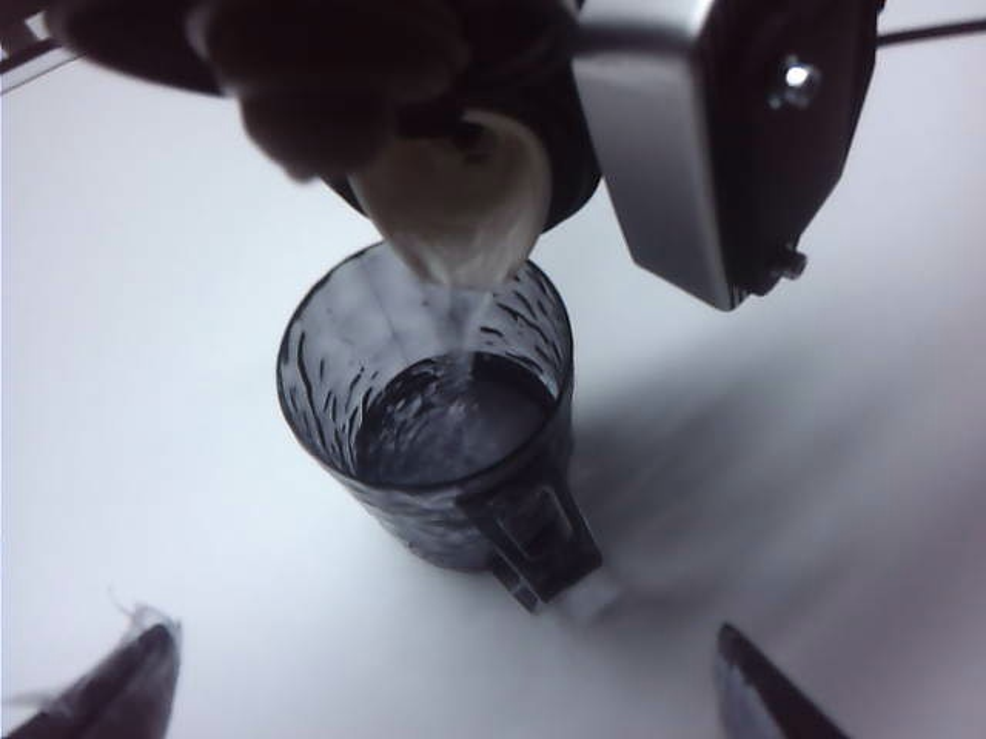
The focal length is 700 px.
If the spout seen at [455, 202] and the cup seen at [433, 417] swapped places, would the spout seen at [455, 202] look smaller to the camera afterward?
yes
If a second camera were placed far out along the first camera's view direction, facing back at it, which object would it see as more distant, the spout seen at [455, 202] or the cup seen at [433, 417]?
the spout
